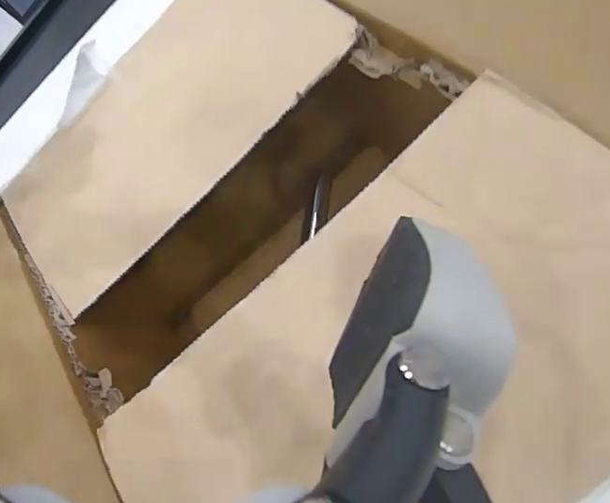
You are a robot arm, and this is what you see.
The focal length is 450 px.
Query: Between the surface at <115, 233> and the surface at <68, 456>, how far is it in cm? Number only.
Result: 11.4
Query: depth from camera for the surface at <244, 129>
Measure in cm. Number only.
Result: 23.3
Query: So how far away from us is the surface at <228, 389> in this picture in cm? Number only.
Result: 20.5
